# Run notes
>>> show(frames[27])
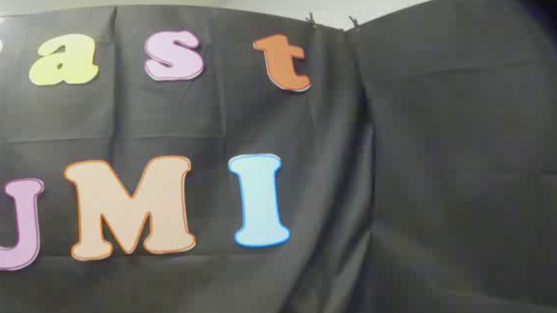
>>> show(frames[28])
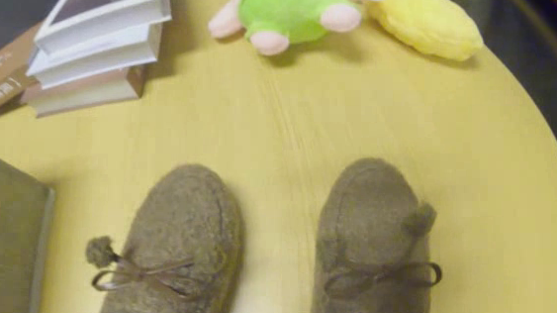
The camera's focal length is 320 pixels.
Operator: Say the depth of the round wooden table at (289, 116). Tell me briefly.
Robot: About 33.8 cm.
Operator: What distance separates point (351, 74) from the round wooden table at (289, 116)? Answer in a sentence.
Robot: That's roughly 11.4 cm.
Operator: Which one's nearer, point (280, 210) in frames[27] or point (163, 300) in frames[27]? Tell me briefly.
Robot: Point (163, 300) in frames[27], it seems.
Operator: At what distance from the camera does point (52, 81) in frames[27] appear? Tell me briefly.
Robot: Approximately 90.8 cm.
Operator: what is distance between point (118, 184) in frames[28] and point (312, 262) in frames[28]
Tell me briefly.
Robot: Approximately 20.5 cm.
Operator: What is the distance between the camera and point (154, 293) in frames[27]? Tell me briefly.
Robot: Around 81.9 cm.
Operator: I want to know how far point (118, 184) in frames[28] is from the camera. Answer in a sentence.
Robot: Its depth is about 29.5 cm.
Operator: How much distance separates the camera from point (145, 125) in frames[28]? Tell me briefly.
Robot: 34.1 cm from the camera.
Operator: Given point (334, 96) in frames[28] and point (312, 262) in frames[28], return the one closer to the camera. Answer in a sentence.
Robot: Point (312, 262) in frames[28] is nearer the lens.
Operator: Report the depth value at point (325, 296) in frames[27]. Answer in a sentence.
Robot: It's about 102.0 cm away.
